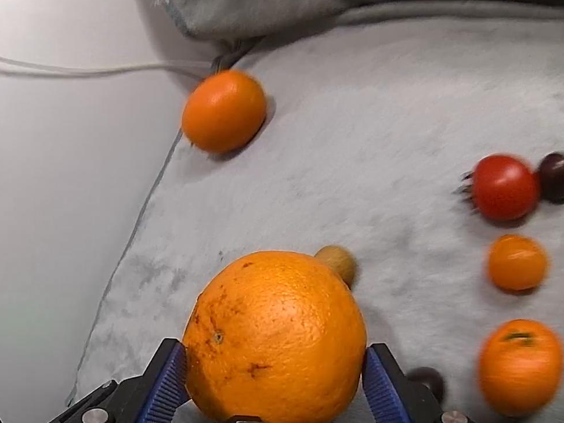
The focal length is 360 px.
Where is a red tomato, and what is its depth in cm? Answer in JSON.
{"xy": [504, 188], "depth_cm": 12.9}
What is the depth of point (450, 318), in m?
0.147
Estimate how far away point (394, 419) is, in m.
0.082
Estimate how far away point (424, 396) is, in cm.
8.3
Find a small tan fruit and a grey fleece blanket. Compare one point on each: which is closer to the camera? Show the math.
Small tan fruit: pixel (346, 261), depth ≈ 17.8 cm
Grey fleece blanket: pixel (382, 114), depth ≈ 21.5 cm
Depths: 17.8 < 21.5
Closer: small tan fruit
